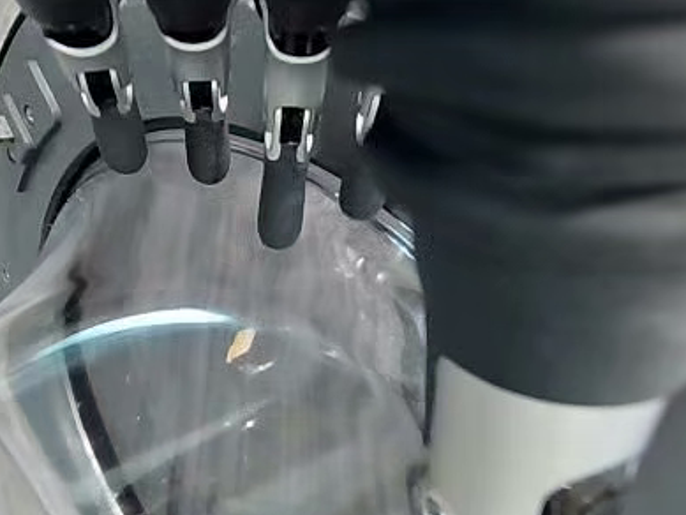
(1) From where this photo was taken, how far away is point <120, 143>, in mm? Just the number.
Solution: 150
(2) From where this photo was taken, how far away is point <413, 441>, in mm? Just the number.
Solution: 276
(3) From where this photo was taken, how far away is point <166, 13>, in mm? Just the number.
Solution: 118
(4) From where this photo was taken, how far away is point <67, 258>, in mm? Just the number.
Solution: 271
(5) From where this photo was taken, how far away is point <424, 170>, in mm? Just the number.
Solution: 70
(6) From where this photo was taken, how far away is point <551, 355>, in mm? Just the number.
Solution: 77
